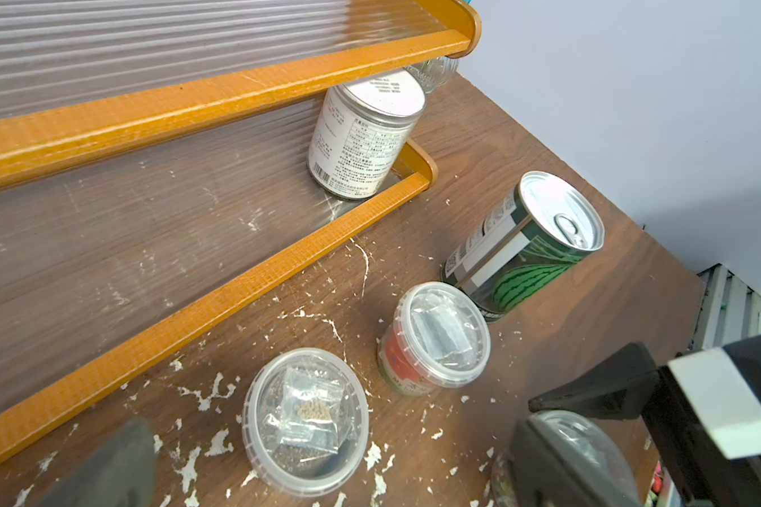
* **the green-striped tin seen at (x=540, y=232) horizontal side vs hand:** Right
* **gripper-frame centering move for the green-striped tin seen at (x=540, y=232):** Right by 15.6 centimetres, down by 4.4 centimetres
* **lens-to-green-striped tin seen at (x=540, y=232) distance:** 28.1 centimetres
